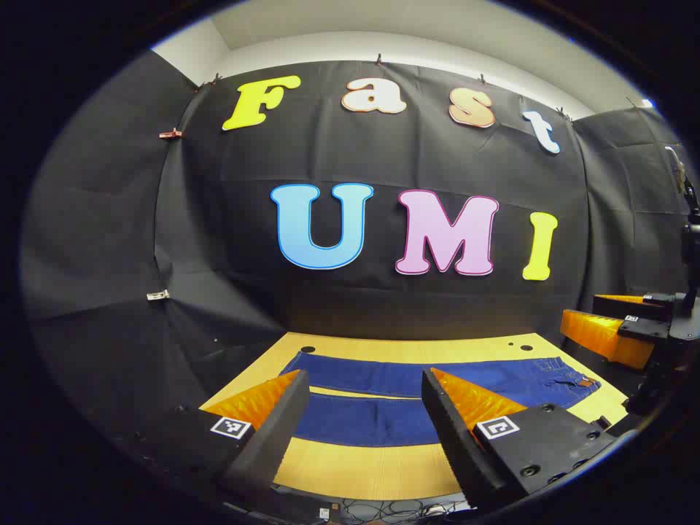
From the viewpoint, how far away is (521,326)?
2.520 feet

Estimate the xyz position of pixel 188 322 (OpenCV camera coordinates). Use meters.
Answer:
(-0.649, 0.264, 0.740)

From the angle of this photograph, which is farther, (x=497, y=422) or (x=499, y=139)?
(x=499, y=139)

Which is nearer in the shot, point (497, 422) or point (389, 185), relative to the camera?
point (497, 422)

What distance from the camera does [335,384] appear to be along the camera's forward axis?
567 mm

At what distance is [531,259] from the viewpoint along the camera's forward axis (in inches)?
28.95

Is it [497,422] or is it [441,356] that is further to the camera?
[441,356]

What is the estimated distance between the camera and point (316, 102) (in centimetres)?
79.0

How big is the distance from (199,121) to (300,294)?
1.177 meters

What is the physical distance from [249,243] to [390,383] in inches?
28.65

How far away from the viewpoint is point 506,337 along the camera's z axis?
0.814m

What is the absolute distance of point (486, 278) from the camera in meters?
0.769

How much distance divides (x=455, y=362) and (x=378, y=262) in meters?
0.487

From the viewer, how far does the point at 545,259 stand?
72.6 cm

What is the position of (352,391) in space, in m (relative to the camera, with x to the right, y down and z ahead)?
(0.001, 0.388, 0.534)

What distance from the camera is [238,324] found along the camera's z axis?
0.861 meters

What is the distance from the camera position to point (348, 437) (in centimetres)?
34.9

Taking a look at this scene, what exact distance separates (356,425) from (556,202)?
1.178 m

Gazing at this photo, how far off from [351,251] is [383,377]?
0.476 m

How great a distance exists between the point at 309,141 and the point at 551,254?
113.3 centimetres

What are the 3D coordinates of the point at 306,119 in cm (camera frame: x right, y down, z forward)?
(-19.3, -67.5, 79.5)
